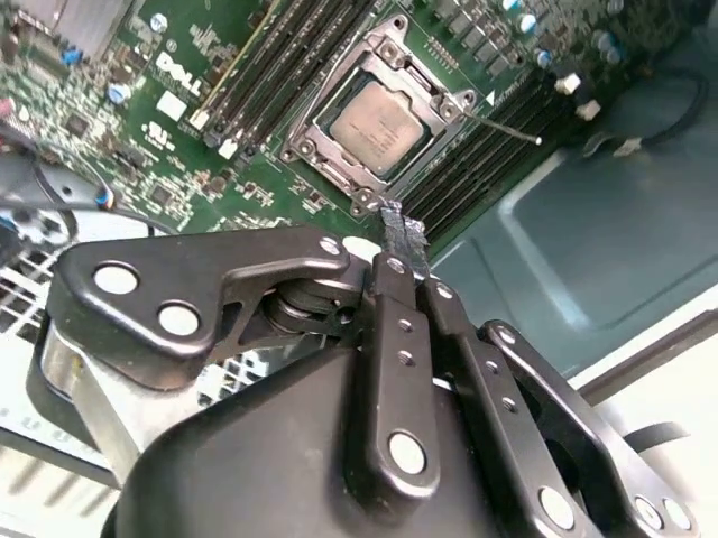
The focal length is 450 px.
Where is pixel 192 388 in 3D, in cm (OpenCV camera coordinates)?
(-2.7, 2.0, 7.2)

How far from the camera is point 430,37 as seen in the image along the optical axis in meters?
0.234

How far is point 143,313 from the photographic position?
0.216 feet

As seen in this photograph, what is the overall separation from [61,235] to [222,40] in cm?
18.5

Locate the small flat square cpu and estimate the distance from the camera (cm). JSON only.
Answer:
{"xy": [380, 124], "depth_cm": 25.0}

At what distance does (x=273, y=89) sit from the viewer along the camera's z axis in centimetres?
24.3

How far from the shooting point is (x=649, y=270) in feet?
0.590

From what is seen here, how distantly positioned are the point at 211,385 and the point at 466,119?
0.246m

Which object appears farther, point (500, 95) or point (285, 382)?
point (500, 95)

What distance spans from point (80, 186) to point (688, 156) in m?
0.340

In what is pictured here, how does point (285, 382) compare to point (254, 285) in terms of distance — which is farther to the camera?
point (254, 285)

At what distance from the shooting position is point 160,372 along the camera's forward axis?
0.065 m

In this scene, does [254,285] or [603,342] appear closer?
[254,285]

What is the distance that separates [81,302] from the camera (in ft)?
0.206

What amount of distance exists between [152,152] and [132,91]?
1.40 inches

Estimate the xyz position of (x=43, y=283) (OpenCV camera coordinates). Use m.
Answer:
(-0.198, 0.010, 0.278)

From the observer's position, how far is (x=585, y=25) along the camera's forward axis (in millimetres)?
232

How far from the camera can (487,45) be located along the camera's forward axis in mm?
231
